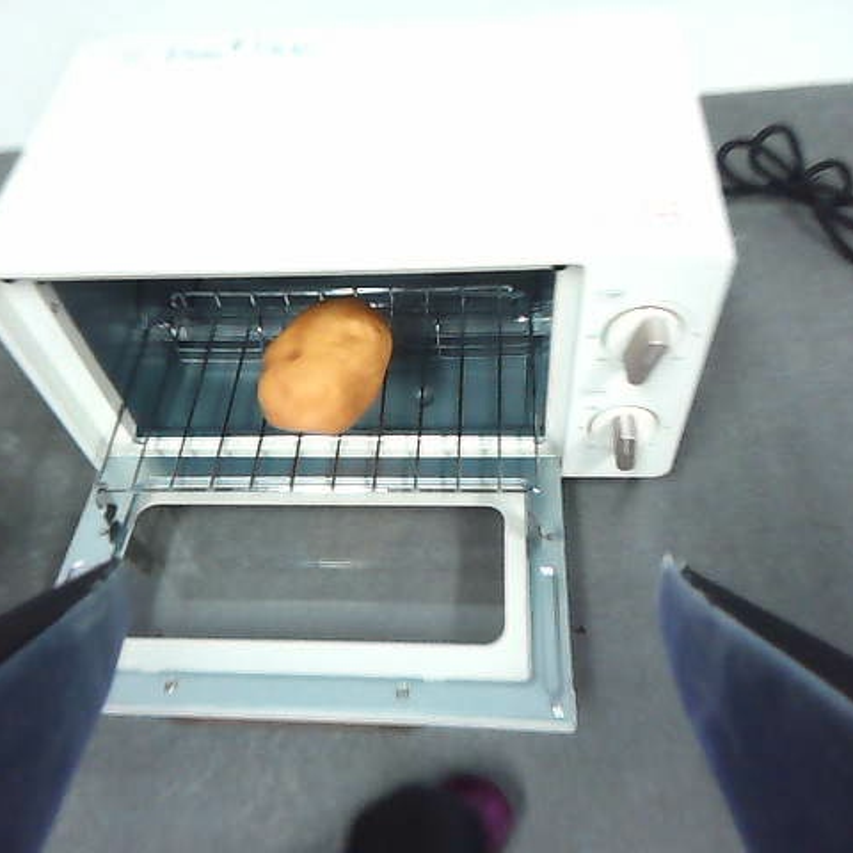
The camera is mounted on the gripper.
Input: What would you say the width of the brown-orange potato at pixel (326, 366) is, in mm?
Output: I'd put it at 67 millimeters.
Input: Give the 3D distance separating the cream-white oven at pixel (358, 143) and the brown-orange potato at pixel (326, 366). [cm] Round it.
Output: Approximately 12 centimeters.
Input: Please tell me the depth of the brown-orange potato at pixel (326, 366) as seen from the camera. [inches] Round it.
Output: Close to 17 inches.
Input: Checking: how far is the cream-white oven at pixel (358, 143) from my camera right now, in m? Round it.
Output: The cream-white oven at pixel (358, 143) sits about 0.42 meters away.
